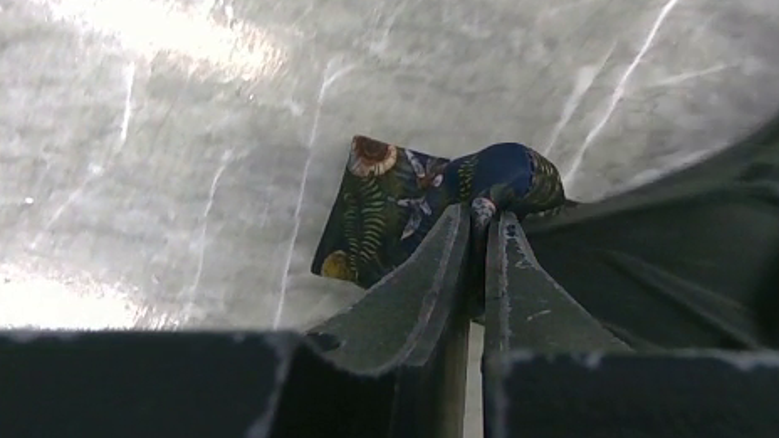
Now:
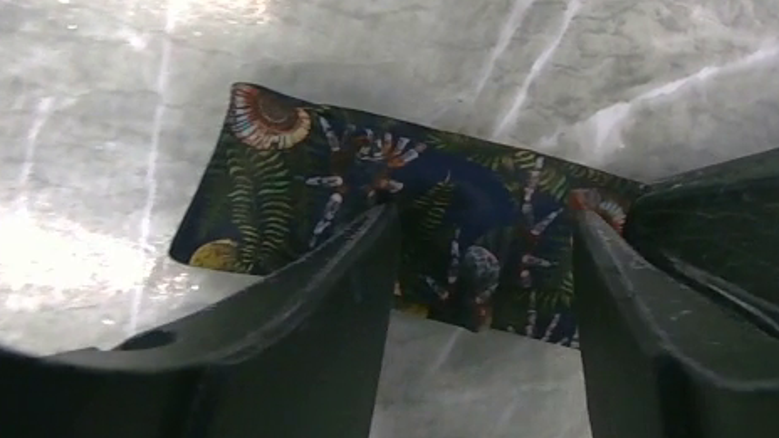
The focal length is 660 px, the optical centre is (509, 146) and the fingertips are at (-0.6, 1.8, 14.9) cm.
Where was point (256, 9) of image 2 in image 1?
[383, 87]
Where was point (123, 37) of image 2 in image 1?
[287, 105]
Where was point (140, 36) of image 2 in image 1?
[298, 104]
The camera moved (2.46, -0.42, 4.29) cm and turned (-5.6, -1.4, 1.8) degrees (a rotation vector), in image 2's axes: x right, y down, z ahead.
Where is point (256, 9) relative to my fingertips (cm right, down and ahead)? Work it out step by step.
Match in image 1: (383, 87)
Lens distortion: small
With the camera's turn undone = (383, 87) rotated by (5.6, 1.4, -1.8) degrees = (395, 25)
Parallax in x = 395 - 256 = 139 px
Pixels from centre = 395 - 509 = -114 px
Depth = (focal length × move right - pixels from centre × move ahead) / parallax = (660 × 2.46 - (-114) × 4.29) / 139 = (1623.6 - (-489.06)) / 139 = 2112.66 / 139 = 15.2 cm
Right of the camera = (x - centre x) × depth / focal length = (256 - 509) × 15.2 / 660 = -5.8 cm
Down from the camera = (y - centre y) × depth / focal length = (9 - 146) × 15.2 / 660 = -3.2 cm
Offset = (right, down, depth) - fingertips = (-5.8, -3.2, 15.2) - (-0.6, 1.8, 14.9) = (-5.2, -5.0, 0.3) cm
Would closing now pinch that exact spot? no
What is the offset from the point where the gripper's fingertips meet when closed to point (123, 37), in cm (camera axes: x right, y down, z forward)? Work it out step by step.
Match in image 1: (287, 105)
Lens distortion: small
With the camera's turn undone = (287, 105) rotated by (5.6, 1.4, -1.8) degrees = (300, 47)
Parallax in x = 300 - 123 = 177 px
Pixels from centre = 300 - 509 = -209 px
Depth = (focal length × move right - pixels from centre × move ahead) / parallax = (660 × 2.46 - (-209) × 4.29) / 177 = (1623.6 - (-896.61)) / 177 = 2520.21 / 177 = 14.2 cm
Right of the camera = (x - centre x) × depth / focal length = (123 - 509) × 14.2 / 660 = -8.3 cm
Down from the camera = (y - centre y) × depth / focal length = (37 - 146) × 14.2 / 660 = -2.3 cm
Offset = (right, down, depth) - fingertips = (-8.3, -2.3, 14.2) - (-0.6, 1.8, 14.9) = (-7.7, -4.1, -0.7) cm
Would closing now pinch that exact spot? no
